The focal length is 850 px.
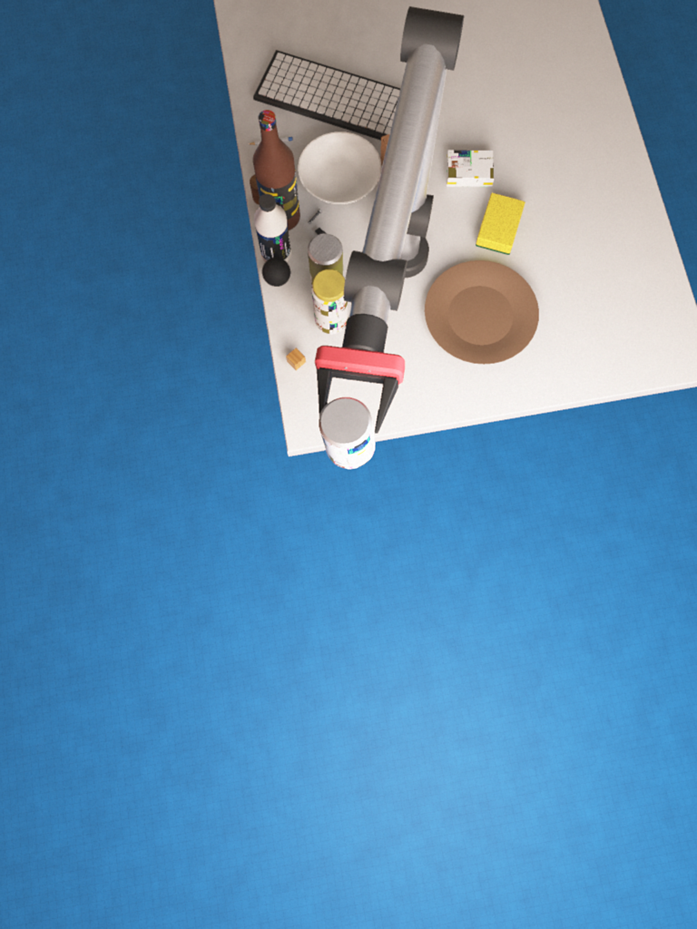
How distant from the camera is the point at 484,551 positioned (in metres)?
2.366

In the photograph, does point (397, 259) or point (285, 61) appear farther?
point (285, 61)

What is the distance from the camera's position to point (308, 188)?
1.731 m

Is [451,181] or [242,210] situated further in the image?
[242,210]

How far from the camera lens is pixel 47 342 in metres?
2.557

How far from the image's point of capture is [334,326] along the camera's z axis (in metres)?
1.631

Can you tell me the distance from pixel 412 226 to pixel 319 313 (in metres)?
0.231

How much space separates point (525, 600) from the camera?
7.633ft

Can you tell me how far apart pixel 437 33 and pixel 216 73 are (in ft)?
5.923

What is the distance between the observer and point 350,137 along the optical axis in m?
1.761

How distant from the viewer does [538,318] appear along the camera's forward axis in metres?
1.653

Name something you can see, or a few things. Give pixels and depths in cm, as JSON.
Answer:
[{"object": "bowl", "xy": [339, 168], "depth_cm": 177.1}, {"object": "can", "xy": [347, 432], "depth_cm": 115.8}]

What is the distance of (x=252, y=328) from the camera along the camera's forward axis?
2563mm

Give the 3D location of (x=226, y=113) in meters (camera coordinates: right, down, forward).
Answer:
(-0.399, -1.147, 2.780)

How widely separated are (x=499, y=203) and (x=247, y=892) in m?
1.742

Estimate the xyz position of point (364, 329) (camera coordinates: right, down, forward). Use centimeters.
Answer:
(2.3, -19.4, 122.6)

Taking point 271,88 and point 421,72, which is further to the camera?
point 271,88

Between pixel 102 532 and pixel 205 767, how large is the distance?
70.1 centimetres
